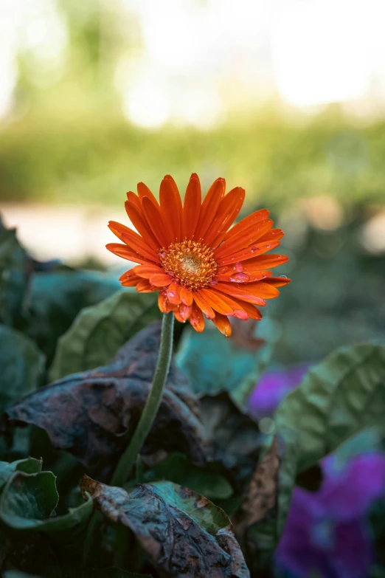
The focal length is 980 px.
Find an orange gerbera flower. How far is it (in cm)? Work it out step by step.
Location: (199, 253)
Opposite edges: (112, 221), (277, 293)
Span in the image = √((277 - 112)² + (293 - 221)²) = 180 px
Actual span ≈ 7.5 cm
Distance = focal length × actual span / span in the image = 980 × 7.5 / 180 = 40.8 cm
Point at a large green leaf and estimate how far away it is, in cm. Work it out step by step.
Location: (103, 331)
Opposite edges: (50, 374), (152, 294)
Span in the image = √((152 - 50)² + (374 - 294)²) = 130 px
Actual span ≈ 6.9 cm
Distance = focal length × actual span / span in the image = 980 × 6.9 / 130 = 52.0 cm
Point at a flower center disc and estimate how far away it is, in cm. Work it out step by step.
Location: (189, 263)
Opposite edges: (160, 251), (214, 274)
Span in the image = √((214 - 160)² + (274 - 251)²) = 59 px
Actual span ≈ 2.5 cm
Distance = focal length × actual span / span in the image = 980 × 2.5 / 59 = 41.5 cm
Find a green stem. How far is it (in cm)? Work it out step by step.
Location: (149, 404)
Opposite edges: (121, 486), (172, 313)
Span in the image = √((172 - 121)² + (486 - 313)²) = 180 px
Actual span ≈ 7.6 cm
Distance = focal length × actual span / span in the image = 980 × 7.6 / 180 = 41.4 cm
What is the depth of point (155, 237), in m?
0.407
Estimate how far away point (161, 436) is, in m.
0.467
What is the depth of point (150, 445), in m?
0.471
